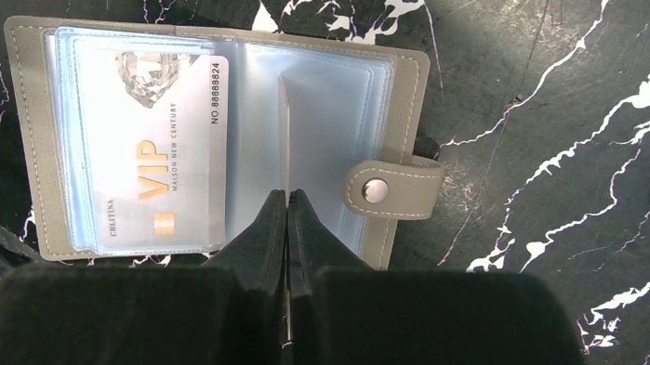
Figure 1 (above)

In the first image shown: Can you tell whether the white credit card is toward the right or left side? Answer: left
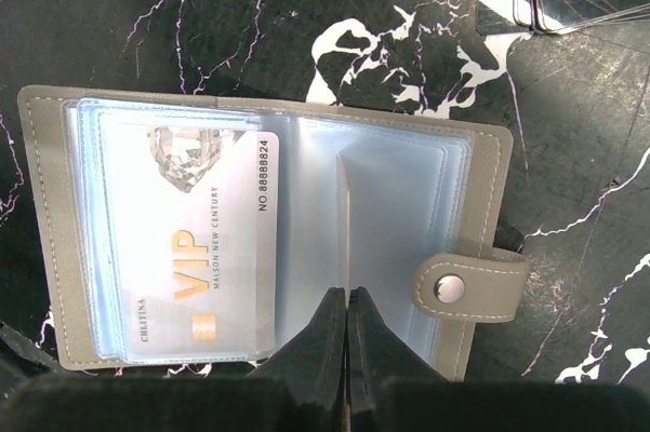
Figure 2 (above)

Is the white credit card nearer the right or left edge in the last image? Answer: left
